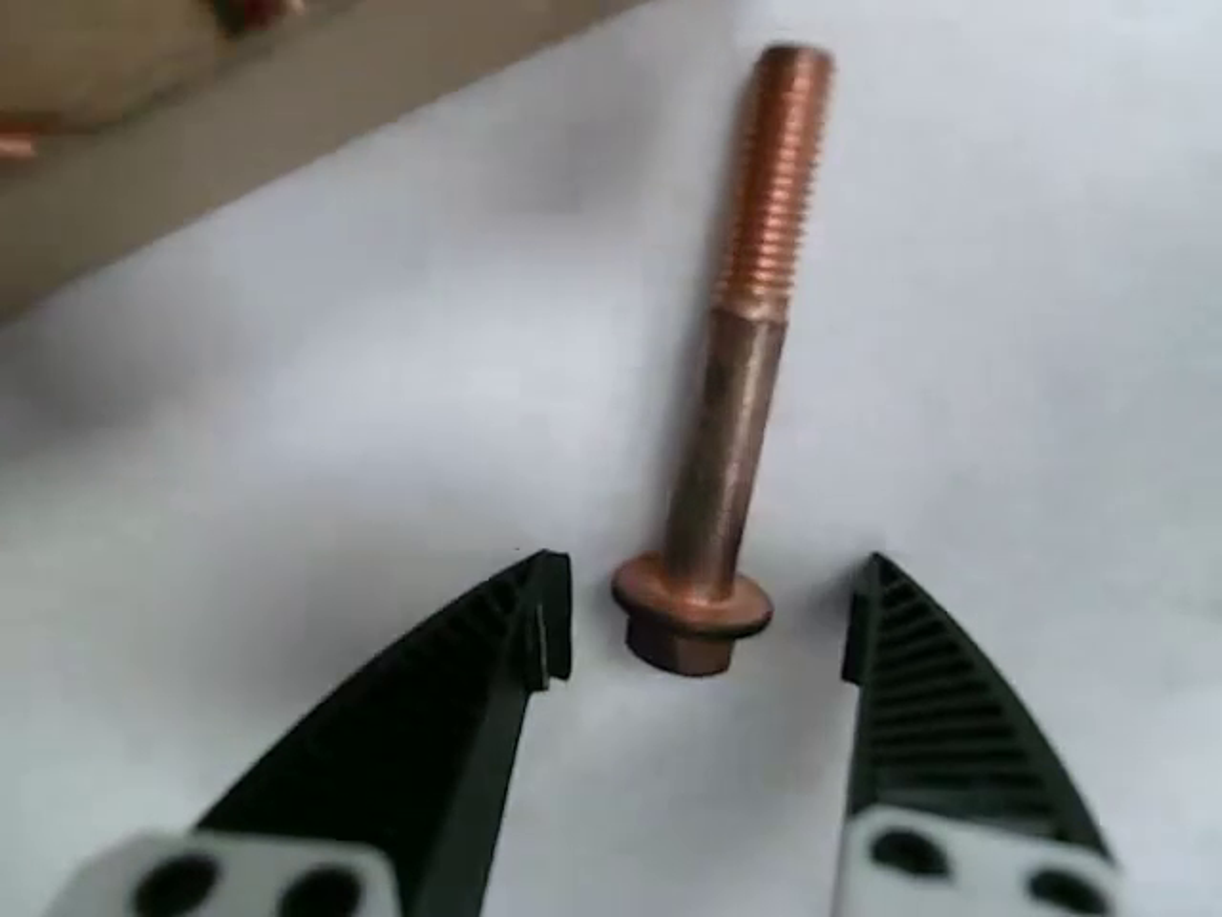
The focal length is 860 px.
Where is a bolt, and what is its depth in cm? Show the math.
Pixel: (749, 365)
Endpoints: (683, 675), (749, 83)
Apparent size = √((749 − 683)² + (675 − 83)²) = 596 px
Physical size ≈ 8.5 cm
Distance from the camera = focal length × physical size ÷ apparent size = 860 × 8.5 ÷ 596 = 12.3 cm
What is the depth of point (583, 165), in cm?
12.3
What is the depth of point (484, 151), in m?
0.122
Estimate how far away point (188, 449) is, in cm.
13.1
